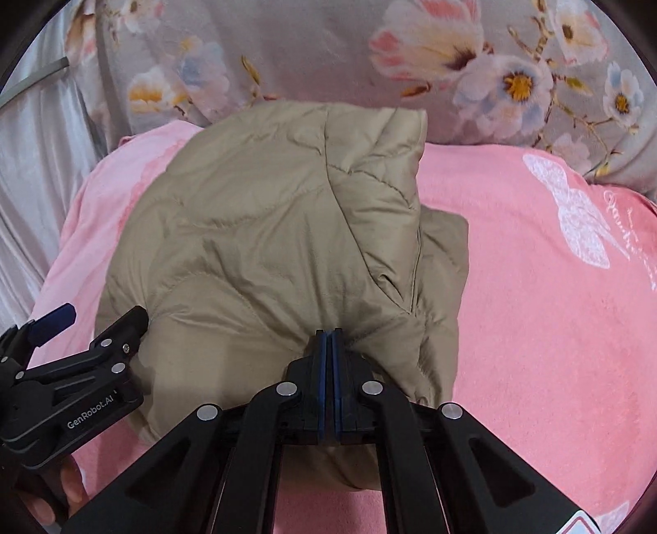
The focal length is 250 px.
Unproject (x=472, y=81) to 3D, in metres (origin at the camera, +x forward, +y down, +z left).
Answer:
(0.272, -0.317, -0.231)

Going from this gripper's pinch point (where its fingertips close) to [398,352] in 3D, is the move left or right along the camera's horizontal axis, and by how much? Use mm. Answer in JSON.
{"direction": "right", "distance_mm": 29}

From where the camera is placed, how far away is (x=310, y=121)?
18.0 centimetres

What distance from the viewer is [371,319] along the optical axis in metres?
0.112

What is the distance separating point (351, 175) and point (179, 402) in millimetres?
153

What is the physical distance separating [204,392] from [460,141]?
1.794 feet

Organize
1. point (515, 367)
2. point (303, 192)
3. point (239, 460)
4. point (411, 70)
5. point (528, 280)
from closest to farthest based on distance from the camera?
1. point (239, 460)
2. point (303, 192)
3. point (515, 367)
4. point (528, 280)
5. point (411, 70)

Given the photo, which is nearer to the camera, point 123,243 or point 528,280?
point 123,243

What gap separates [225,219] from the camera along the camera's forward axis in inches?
5.19

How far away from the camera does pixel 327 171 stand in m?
0.150

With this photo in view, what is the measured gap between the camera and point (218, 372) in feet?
0.326

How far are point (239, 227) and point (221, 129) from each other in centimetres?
14.2

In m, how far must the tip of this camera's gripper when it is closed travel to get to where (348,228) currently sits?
0.062

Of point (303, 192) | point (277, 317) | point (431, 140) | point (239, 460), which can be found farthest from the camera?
point (431, 140)

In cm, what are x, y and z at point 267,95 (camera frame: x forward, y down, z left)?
(38.9, -35.0, 12.1)

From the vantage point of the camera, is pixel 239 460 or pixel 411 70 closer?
pixel 239 460

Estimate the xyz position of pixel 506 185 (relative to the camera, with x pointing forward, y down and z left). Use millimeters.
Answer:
(293, -134, -263)

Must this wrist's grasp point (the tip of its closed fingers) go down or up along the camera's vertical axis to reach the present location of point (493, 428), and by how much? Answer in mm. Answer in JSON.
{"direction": "down", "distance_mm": 76}

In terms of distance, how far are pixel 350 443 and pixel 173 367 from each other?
0.288 ft

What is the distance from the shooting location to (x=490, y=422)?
137mm

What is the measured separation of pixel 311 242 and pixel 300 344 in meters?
0.050

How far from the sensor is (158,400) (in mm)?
91

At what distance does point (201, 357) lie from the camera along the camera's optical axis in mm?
102

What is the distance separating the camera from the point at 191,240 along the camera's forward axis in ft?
0.424

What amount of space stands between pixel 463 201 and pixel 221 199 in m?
0.277

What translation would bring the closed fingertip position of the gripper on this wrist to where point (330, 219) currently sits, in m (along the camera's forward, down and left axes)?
(0.002, -0.066, 0.001)

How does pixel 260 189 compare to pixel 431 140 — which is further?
pixel 431 140
